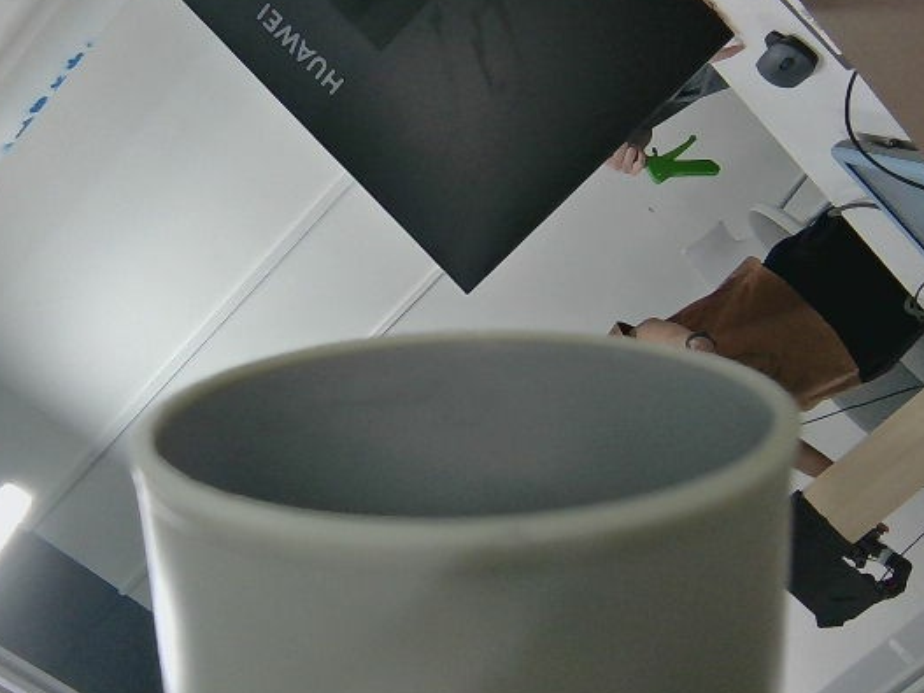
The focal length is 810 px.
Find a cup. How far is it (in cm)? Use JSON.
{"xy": [460, 530], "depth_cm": 7.9}
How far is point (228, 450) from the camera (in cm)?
13.1
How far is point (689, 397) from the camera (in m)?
0.139
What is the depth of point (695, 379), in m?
0.140
